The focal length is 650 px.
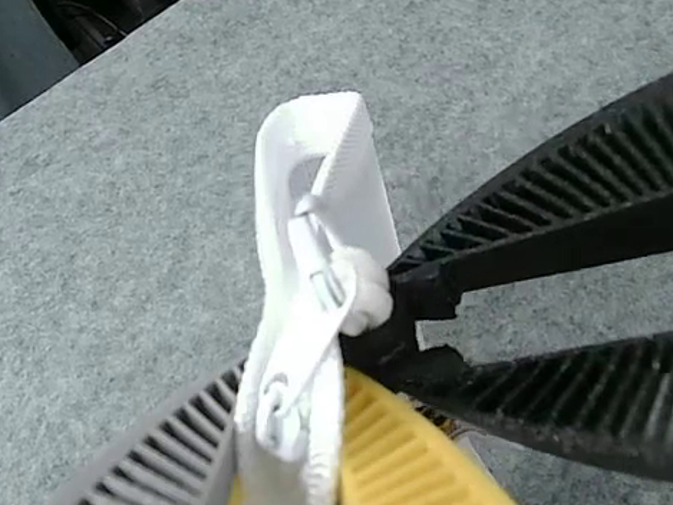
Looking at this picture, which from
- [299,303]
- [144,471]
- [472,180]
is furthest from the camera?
[472,180]

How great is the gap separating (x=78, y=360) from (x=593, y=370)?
30.2 centimetres

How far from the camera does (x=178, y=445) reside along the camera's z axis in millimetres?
100

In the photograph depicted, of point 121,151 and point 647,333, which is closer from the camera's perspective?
point 647,333

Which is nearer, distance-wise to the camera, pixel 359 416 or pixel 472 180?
pixel 359 416

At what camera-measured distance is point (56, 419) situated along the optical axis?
341mm

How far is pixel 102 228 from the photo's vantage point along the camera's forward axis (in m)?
0.390

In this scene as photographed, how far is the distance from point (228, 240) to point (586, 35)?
23.8 centimetres

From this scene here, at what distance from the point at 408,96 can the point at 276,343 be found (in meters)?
0.300

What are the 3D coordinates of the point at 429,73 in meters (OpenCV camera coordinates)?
(0.056, -0.107, 0.397)

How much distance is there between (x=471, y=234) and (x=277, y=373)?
0.057 meters

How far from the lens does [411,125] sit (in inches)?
15.08

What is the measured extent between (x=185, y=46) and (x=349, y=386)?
381 millimetres

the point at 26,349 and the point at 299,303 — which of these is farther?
the point at 26,349

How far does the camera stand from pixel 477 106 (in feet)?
1.245

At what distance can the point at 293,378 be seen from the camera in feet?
0.363

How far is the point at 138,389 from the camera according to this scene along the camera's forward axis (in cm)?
34.0

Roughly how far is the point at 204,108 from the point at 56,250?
0.419ft

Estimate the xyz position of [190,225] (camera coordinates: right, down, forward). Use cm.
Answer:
(-8.6, -1.6, 38.0)

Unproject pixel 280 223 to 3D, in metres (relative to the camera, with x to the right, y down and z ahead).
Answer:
(-0.012, -0.006, 0.141)

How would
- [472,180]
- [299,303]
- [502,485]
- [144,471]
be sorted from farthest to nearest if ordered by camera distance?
[472,180]
[502,485]
[299,303]
[144,471]

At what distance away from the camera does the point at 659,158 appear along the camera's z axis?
0.409 ft

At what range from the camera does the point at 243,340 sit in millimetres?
341
